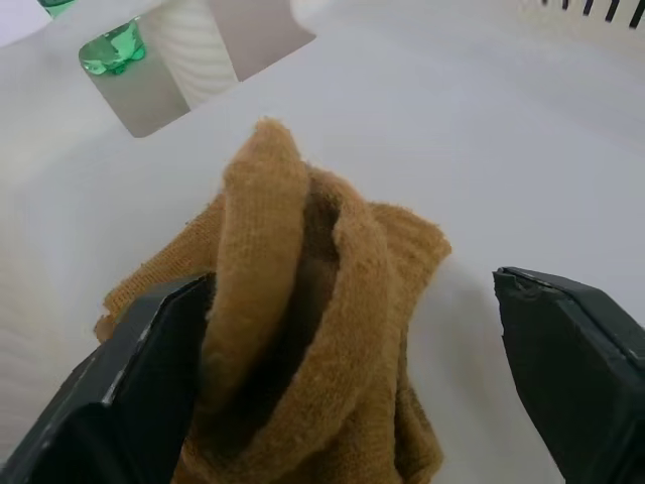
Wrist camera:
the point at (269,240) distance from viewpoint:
7.7 centimeters
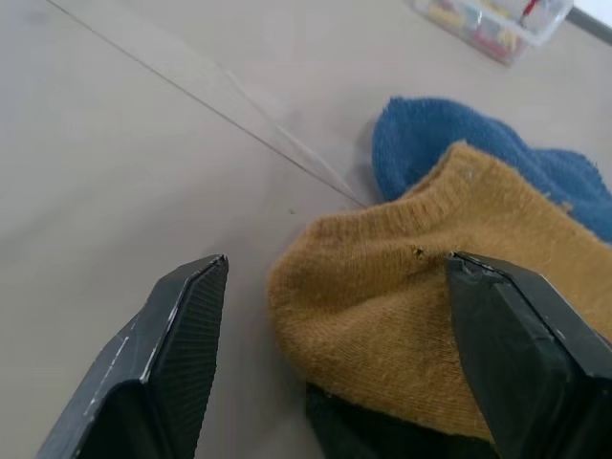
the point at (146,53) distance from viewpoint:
17.4 centimeters
